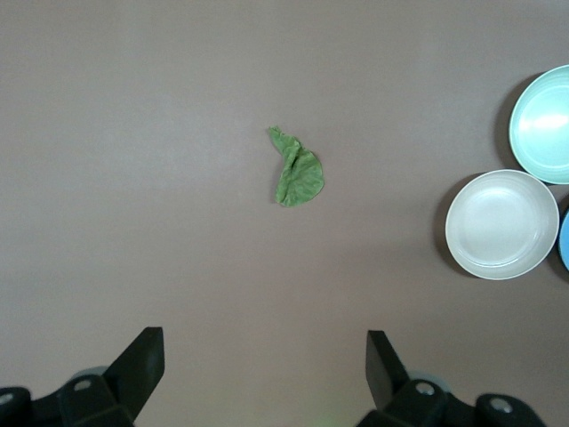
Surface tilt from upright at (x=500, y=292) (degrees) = 90
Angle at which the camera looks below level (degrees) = 82
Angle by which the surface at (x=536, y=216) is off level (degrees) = 20
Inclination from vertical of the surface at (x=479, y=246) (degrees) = 88
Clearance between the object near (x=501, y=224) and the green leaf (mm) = 230
